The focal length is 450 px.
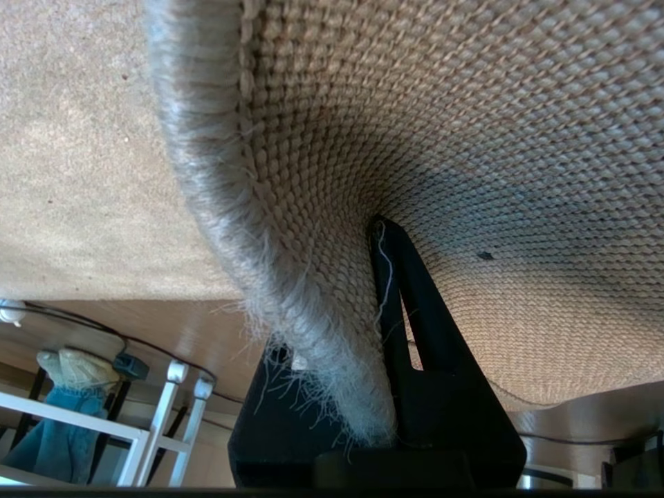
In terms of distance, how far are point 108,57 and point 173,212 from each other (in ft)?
0.511

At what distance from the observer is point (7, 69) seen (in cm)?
24.0

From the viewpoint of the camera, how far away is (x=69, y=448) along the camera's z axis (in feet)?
3.618

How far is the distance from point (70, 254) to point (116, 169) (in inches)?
9.14

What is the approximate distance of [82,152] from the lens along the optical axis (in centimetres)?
30.3

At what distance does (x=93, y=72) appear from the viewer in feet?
0.765

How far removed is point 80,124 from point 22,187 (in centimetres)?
13.8

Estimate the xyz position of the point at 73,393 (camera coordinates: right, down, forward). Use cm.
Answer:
(-68.3, 38.4, 114.0)

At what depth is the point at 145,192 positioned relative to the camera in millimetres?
340

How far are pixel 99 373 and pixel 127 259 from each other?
811 mm

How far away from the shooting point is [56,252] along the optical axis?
490 millimetres

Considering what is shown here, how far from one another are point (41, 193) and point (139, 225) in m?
0.084

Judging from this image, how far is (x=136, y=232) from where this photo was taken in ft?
1.337

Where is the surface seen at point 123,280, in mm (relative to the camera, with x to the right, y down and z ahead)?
(-254, 39, 534)

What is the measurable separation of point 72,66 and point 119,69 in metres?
0.027

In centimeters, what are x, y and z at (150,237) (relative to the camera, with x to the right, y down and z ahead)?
(-17.0, -1.0, 41.2)

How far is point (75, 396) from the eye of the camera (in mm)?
1138

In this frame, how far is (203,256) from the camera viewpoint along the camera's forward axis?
1.435ft
